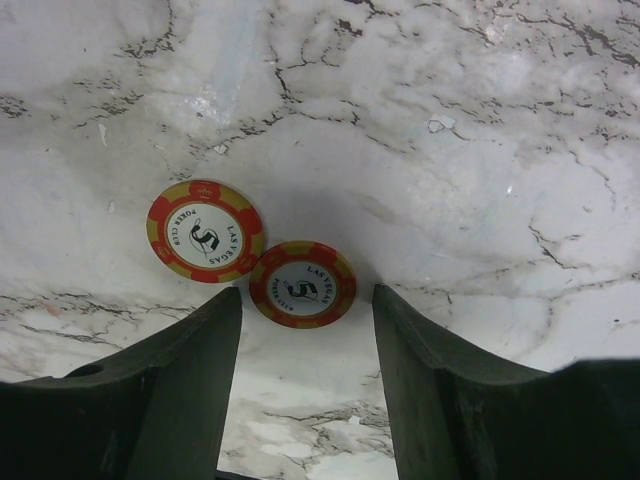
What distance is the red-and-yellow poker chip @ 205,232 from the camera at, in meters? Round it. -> The camera is 0.14 meters from the red-and-yellow poker chip @ 205,232.
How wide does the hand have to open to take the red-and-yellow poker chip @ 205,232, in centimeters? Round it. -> Somewhere near 4 centimeters.
